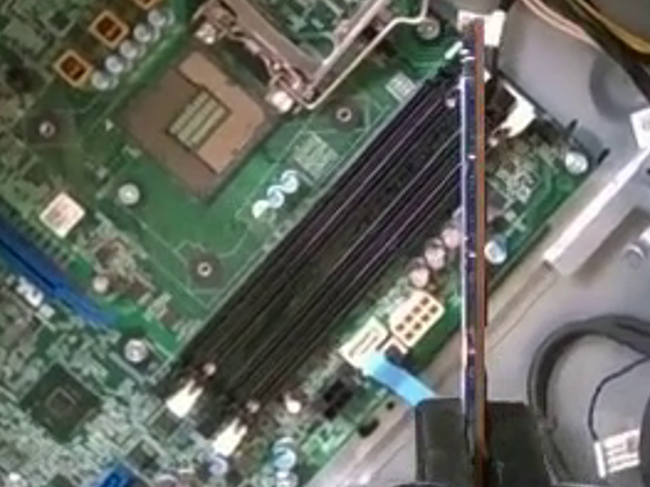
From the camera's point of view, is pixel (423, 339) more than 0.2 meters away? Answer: yes
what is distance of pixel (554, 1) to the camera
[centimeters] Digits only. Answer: 33.6
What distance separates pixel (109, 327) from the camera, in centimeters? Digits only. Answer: 36.5
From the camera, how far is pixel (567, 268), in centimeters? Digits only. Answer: 35.8
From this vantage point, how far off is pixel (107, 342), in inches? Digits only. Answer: 14.4
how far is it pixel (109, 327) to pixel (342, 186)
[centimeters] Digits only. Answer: 9.9
